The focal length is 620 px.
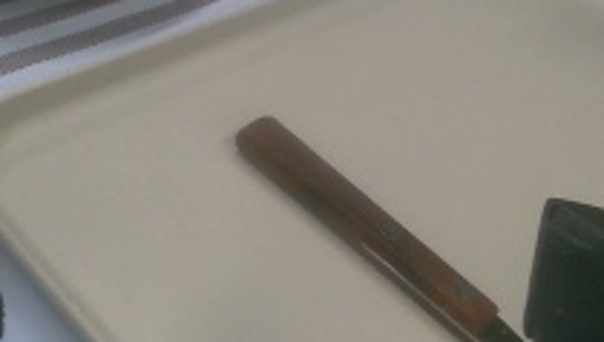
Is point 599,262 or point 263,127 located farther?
point 263,127

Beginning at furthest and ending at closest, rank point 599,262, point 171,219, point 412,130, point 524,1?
point 524,1
point 412,130
point 171,219
point 599,262

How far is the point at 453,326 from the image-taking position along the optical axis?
0.186 metres

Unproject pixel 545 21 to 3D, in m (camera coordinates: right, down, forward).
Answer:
(0.126, -0.079, 0.358)

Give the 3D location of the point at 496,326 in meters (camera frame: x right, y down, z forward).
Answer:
(0.054, 0.045, 0.187)

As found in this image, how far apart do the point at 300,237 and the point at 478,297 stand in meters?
0.054

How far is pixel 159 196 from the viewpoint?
19.2cm

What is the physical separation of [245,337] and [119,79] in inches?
4.41

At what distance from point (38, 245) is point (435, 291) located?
11.4 cm

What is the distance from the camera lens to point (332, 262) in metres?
0.192

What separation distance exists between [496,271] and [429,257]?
0.029m

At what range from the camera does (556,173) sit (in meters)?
0.258

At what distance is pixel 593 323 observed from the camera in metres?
0.086

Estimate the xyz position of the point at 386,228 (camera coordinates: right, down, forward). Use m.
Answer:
(0.025, 0.018, 0.198)

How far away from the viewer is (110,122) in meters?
0.210

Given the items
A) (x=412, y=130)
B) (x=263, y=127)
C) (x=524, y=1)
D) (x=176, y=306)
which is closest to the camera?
(x=176, y=306)

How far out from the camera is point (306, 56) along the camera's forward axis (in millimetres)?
273

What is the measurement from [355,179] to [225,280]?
6.8 centimetres

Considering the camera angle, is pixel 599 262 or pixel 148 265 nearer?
pixel 599 262

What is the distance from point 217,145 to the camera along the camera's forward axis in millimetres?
217

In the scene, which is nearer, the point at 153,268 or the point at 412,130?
the point at 153,268

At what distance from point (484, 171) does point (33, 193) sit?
0.163 metres

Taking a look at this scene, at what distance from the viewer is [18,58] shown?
0.226 m
